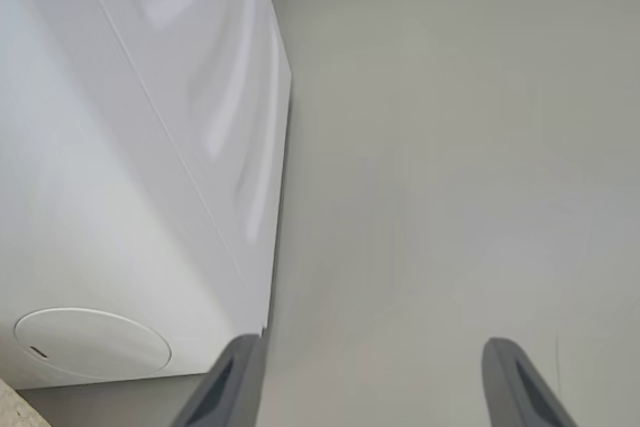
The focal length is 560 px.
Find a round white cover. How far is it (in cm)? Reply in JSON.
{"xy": [92, 343], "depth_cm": 39.4}
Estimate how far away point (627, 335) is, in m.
0.414
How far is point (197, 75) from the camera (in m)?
0.356
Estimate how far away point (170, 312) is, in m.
0.362
